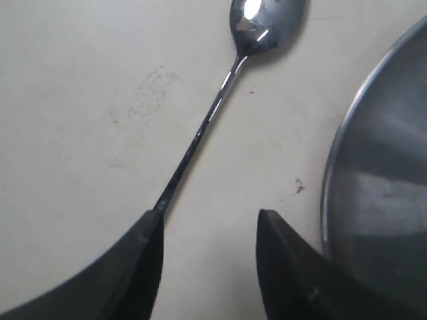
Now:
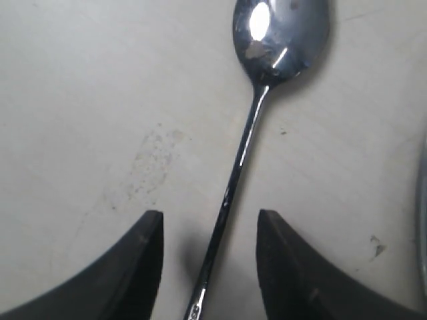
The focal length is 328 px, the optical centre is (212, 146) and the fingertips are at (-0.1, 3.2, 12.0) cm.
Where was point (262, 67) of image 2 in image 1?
[246, 39]
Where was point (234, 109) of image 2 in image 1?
[219, 67]
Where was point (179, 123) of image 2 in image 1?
[176, 68]
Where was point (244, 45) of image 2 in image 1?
[236, 20]
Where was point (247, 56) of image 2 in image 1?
[237, 28]
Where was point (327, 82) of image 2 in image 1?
[291, 62]
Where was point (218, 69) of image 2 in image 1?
[214, 33]
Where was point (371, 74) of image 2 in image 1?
[323, 63]
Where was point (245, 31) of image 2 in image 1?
[240, 10]
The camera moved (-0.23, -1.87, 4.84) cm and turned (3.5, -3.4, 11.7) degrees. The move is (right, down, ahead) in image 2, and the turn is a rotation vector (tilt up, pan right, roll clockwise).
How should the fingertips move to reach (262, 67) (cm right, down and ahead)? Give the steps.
Same point in image 1: (246, 39)
Lens distortion: small
Without the rotation = (246, 39) rotated by (-3.5, 3.4, -11.7) degrees = (245, 54)
Disparity in x = 245 - 262 = -17 px
Pixels from centre = 245 - 212 = 33 px
Depth = (focal length · move right - pixels from centre · move ahead) / disparity = (328 · (-0.23) - 33 · 4.84) / (-17) = (-75.44 - 159.72) / (-17) = -235.16 / (-17) = 13.8 cm
Right of the camera = (x - centre x) · depth / focal length = (262 - 212) · 13.8 / 328 = 2.1 cm
Down from the camera = (y - centre y) · depth / focal length = (67 - 146) · 13.8 / 328 = -3.3 cm
Offset = (right, down, depth) - fingertips = (2.1, -3.3, 13.8) - (-0.1, 3.2, 12.0) = (2.2, -6.5, 1.8) cm
Would the fingertips close on that exact spot? no
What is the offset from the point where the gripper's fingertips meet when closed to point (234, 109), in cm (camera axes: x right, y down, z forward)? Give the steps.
Same point in image 1: (219, 67)
Lens distortion: small
Without the rotation = (219, 67) rotated by (-3.5, 3.4, -11.7) degrees = (224, 86)
Disparity in y = 86 - 109 = -23 px
Pixels from centre = 86 - 146 = -60 px
Depth = (focal length · move down - pixels from centre · move ahead) / disparity = (328 · (-1.87) - (-60) · 4.84) / (-23) = (-613.36 - (-290.4)) / (-23) = -322.96 / (-23) = 14.0 cm
Right of the camera = (x - centre x) · depth / focal length = (234 - 212) · 14.0 / 328 = 0.9 cm
Down from the camera = (y - centre y) · depth / focal length = (109 - 146) · 14.0 / 328 = -1.6 cm
Offset = (right, down, depth) - fingertips = (0.9, -1.6, 14.0) - (-0.1, 3.2, 12.0) = (1.0, -4.8, 2.0) cm
Would the fingertips close on that exact spot? no
